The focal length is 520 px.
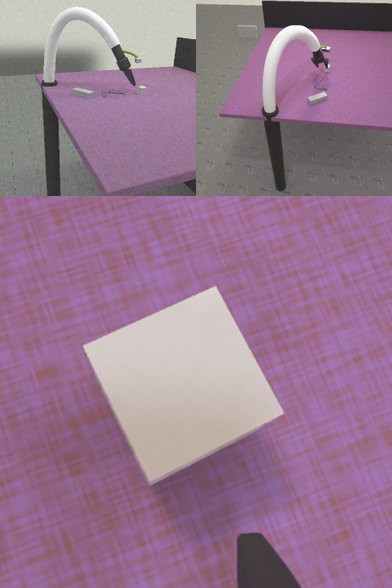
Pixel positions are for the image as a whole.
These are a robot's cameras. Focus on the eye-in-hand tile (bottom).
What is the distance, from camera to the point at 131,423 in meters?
0.121

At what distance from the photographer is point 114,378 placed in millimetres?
123

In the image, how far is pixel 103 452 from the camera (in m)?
0.154

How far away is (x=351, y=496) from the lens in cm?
15.8

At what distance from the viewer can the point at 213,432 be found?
0.401 ft

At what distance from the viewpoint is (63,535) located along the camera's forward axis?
0.148m
